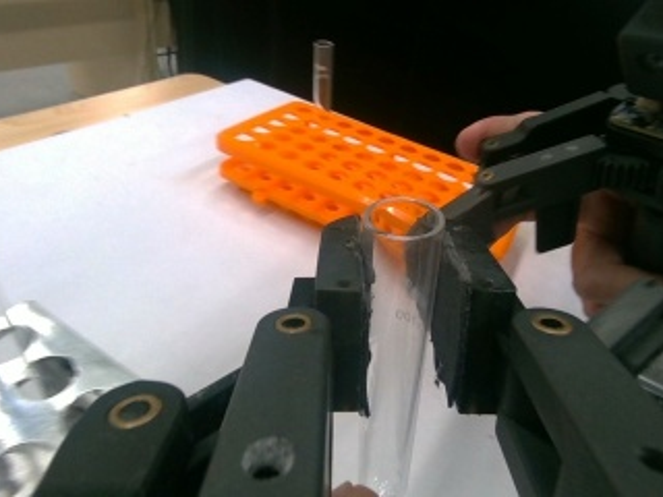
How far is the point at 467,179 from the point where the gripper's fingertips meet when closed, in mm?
283

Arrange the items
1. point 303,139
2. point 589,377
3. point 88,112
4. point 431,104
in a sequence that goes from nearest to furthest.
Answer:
point 589,377, point 303,139, point 88,112, point 431,104

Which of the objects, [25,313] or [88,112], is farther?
[88,112]

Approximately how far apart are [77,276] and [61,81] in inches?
82.96

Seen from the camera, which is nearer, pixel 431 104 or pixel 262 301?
pixel 262 301

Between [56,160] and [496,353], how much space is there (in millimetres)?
425

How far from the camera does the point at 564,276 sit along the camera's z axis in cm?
35.3

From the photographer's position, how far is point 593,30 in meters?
0.825

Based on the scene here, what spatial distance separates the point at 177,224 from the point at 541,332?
320 millimetres

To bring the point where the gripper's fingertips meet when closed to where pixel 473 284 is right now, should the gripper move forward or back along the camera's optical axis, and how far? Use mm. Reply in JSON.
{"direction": "back", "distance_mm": 31}

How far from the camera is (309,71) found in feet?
4.256

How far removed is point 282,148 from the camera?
368 millimetres

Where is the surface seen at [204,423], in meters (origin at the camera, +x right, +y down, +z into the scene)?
(-0.019, 0.027, 0.069)

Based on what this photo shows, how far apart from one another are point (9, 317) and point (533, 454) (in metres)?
0.182

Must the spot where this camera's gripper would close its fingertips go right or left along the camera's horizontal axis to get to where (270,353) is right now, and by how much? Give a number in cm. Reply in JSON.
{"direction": "left", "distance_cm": 2.3}

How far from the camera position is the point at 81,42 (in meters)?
1.548

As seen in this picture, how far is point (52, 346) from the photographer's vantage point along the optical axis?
0.542 ft

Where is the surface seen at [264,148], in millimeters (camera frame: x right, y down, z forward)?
(-55, -83, 372)

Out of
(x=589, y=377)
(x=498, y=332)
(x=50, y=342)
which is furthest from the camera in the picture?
(x=50, y=342)

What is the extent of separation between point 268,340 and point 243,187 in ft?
1.123

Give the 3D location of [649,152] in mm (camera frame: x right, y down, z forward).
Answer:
(116, -35, 159)

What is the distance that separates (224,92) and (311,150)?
25.3 cm

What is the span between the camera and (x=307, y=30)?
1.238m

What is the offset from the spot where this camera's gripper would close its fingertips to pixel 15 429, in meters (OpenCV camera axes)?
(-0.110, 0.053, 0.028)

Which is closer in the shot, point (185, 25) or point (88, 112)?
point (88, 112)

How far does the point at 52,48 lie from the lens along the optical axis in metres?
1.494

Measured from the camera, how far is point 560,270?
0.359 meters
